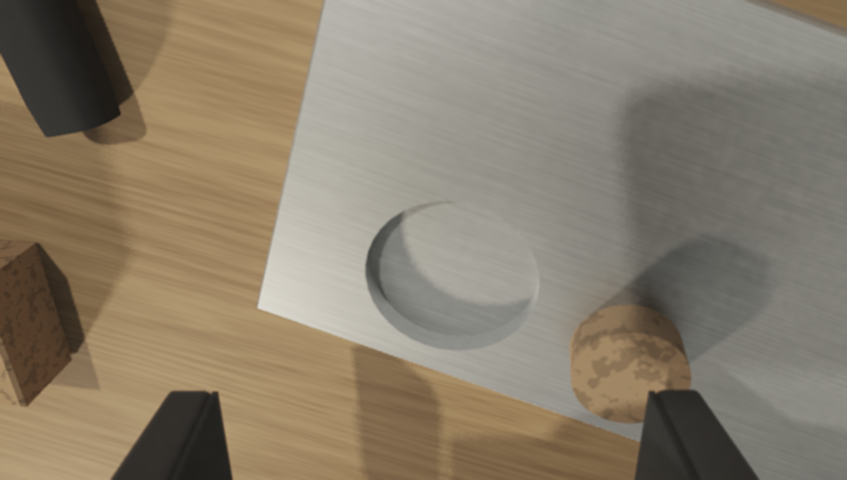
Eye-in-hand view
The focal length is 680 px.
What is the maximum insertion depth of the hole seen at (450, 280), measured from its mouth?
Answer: 0.005 m
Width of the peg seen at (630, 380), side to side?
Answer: 0.020 m
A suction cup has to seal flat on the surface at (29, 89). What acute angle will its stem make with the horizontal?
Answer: 85°
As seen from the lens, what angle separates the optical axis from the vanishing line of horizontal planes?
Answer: 60°
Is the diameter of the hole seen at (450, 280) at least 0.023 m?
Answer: yes
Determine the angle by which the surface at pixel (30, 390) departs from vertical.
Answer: 0°
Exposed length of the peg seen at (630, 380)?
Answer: 0.008 m
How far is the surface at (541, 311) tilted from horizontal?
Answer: 0°
